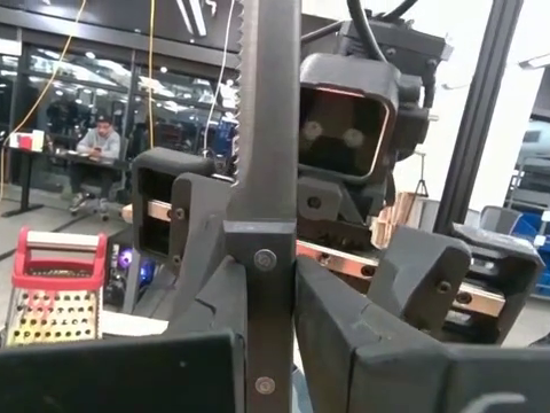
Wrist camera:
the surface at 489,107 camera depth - 25.3 inches
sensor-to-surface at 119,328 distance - 28.8 inches
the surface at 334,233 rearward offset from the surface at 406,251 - 1.1 inches
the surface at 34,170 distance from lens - 162.1 inches
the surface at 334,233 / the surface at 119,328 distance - 27.4 inches
